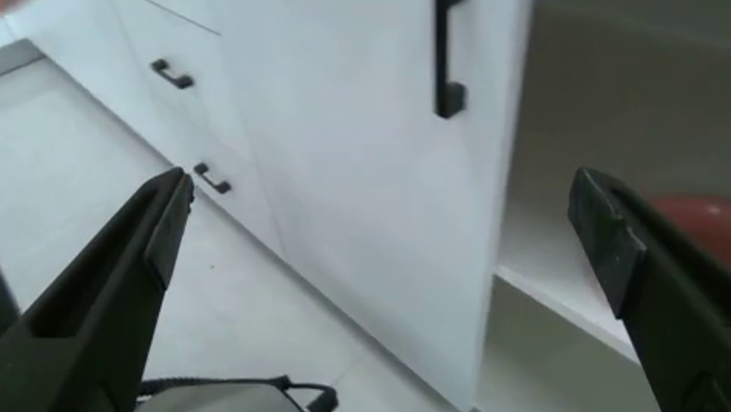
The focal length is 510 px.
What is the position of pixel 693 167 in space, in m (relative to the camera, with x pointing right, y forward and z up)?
(0.335, 0.525, 0.040)

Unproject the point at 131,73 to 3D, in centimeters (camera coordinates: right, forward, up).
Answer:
(-47.6, 100.8, 27.0)

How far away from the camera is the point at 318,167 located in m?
0.564

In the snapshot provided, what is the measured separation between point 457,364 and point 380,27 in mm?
383

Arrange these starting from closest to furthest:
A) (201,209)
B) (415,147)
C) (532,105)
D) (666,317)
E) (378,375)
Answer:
(666,317)
(415,147)
(532,105)
(378,375)
(201,209)

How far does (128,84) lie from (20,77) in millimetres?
1049

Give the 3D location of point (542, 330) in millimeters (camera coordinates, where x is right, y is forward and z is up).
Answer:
(247, 719, -175)

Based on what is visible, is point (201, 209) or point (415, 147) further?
point (201, 209)

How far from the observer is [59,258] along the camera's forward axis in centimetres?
114.9

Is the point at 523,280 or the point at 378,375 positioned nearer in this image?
the point at 523,280

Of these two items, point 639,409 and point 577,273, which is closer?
point 577,273

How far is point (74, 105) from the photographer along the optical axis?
1593 mm

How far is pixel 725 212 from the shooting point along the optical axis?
44.8 cm

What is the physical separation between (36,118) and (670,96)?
5.664 ft

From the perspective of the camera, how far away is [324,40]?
1.370 feet

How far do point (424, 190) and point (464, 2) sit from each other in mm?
173

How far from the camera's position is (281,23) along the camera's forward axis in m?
0.456

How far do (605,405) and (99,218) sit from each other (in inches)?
44.74

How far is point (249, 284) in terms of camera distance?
1.006 metres

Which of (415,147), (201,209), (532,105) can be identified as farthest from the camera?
(201,209)

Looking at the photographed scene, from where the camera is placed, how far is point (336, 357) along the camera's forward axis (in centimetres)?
87.3

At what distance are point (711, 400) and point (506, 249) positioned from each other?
0.419 meters

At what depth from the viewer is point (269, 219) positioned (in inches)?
32.47
